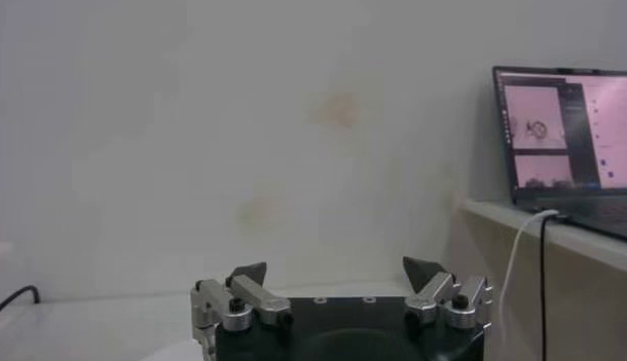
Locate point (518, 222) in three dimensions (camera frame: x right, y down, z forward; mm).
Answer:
(307, 63, 494)

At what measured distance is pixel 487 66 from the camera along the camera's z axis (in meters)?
0.639

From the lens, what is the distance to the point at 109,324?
1.616 ft

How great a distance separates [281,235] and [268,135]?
178 mm

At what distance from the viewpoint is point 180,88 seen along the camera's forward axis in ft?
1.828

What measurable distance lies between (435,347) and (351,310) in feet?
0.130

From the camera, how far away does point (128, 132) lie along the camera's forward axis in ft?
1.811

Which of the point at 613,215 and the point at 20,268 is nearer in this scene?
the point at 613,215

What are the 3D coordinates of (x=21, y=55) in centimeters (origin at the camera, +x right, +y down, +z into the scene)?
(-43.6, -18.7, 51.5)

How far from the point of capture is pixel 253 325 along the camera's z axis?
0.144 meters

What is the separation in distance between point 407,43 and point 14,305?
0.792m

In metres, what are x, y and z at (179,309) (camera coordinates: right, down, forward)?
(-0.213, 0.204, 0.536)

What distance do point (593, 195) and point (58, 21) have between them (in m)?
0.929

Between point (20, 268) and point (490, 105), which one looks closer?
point (20, 268)

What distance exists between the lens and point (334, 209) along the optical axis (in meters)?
0.620

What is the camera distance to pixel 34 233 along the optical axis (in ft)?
1.794

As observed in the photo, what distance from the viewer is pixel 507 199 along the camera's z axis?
658 millimetres

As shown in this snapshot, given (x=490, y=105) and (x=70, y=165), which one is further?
(x=490, y=105)

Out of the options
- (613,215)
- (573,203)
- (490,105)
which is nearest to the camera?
(613,215)

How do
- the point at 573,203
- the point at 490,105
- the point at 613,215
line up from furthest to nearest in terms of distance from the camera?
the point at 490,105 > the point at 573,203 > the point at 613,215

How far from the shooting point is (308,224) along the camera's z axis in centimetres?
61.6

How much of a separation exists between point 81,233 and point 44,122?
0.598ft

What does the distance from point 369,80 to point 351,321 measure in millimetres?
524
